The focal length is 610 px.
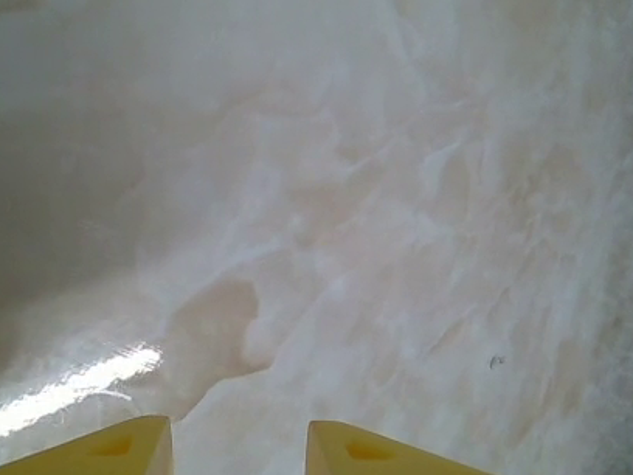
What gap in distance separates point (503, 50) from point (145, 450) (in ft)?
0.580

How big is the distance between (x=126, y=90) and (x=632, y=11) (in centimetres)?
27.1

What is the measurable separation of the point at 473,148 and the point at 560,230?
0.319 ft

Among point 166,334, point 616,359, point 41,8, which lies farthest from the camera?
point 616,359

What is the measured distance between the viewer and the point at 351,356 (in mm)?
174

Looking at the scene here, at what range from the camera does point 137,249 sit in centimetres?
11.1

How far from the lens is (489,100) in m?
0.205

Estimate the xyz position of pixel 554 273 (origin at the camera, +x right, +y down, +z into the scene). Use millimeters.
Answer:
(105, 16, 286)

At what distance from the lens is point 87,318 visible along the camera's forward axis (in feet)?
0.348

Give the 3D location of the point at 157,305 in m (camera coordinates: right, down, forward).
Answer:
(-0.031, 0.013, 0.118)

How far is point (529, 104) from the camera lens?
0.756 feet

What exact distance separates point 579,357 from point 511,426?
79 millimetres

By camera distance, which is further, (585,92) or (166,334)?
(585,92)

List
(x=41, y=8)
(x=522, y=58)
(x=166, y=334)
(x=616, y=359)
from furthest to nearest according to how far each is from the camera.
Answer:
(x=616, y=359)
(x=522, y=58)
(x=166, y=334)
(x=41, y=8)

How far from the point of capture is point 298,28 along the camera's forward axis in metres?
0.132

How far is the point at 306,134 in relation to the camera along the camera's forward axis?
0.463ft

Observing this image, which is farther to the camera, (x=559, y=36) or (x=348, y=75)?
(x=559, y=36)

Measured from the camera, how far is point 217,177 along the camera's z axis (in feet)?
0.404

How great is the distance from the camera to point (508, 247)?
242 mm

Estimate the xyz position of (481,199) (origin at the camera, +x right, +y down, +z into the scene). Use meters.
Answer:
(0.055, -0.013, 0.216)

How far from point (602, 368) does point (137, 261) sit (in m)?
0.341

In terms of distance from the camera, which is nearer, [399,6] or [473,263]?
[399,6]
